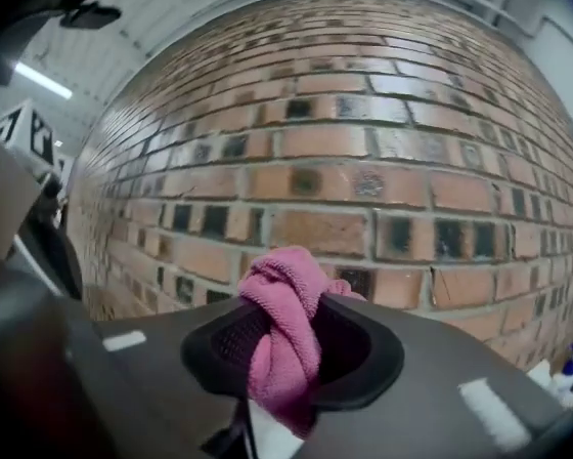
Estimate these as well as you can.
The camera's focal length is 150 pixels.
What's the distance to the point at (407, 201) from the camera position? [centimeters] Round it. 15 centimeters from the camera.
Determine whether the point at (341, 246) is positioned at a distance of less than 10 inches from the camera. yes
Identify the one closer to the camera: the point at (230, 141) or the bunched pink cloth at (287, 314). The bunched pink cloth at (287, 314), it seems.
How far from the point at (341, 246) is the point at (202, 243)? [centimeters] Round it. Approximately 20 centimeters.
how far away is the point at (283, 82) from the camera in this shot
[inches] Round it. 8 inches or so.
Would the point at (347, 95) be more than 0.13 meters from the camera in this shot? yes
